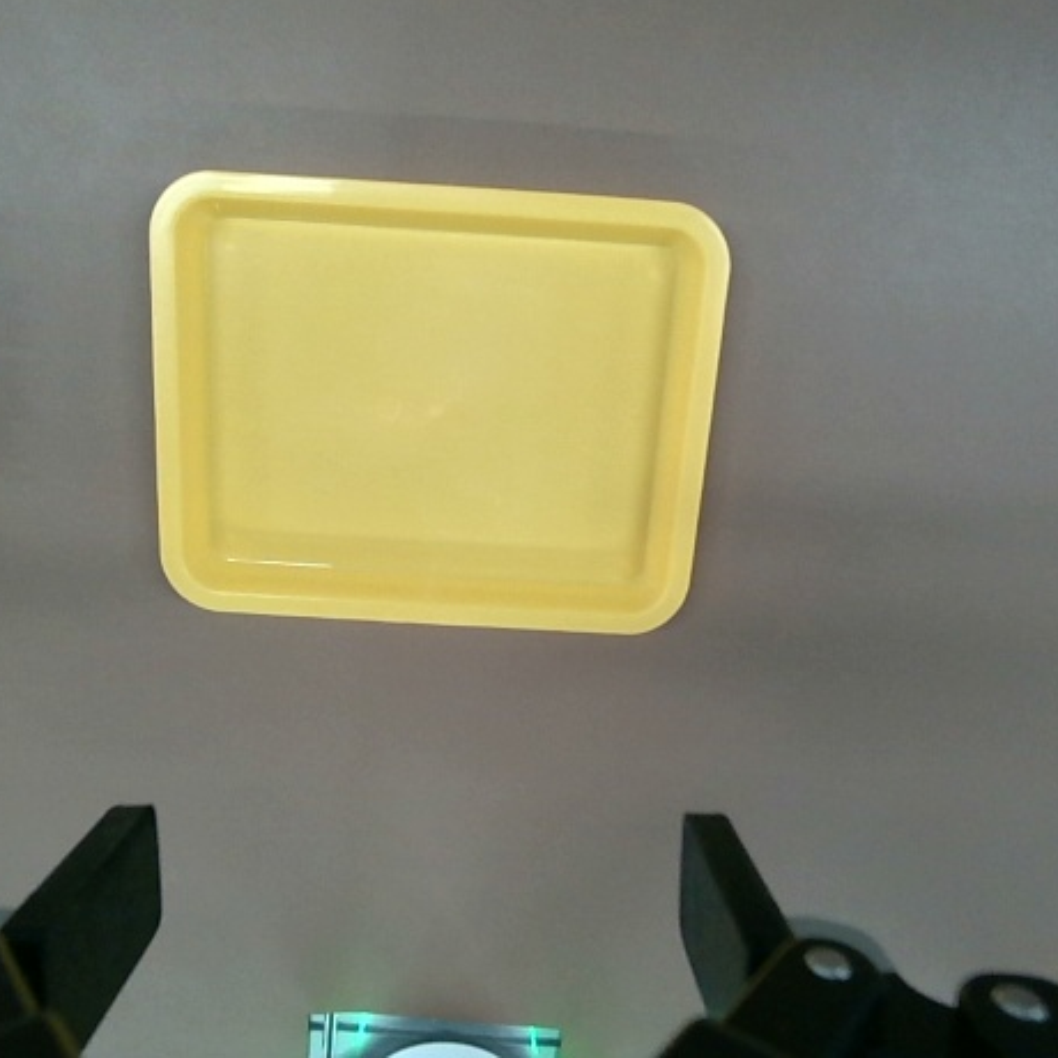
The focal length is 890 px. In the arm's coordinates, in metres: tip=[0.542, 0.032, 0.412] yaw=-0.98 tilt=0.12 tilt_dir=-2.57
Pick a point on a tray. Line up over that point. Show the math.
Tray: pixel (433, 396)
Spot straight below the gripper: (466, 450)
Gap right in the image: about -0.021 m
Gap up in the image: about 0.035 m
Image right, in the arm's axes = (cos(yaw), sin(yaw)) = (cos(-0.98), sin(-0.98)) = (0.557, -0.830)
Image up, in the arm's axes = (-sin(yaw), cos(yaw)) = (0.830, 0.557)
Move = gap right * image right + gap up * image up = -0.021 * (0.557, -0.830) + 0.035 * (0.830, 0.557) = (0.017, 0.037) m
Target = tip + move = (0.542, 0.032) + (0.017, 0.037) = (0.559, 0.069) m
Distance to move = sqrt(0.017^2 + 0.037^2) = 0.041 m
Already lined up (within 0.02 m)? 0.041 >= 0.02, so no
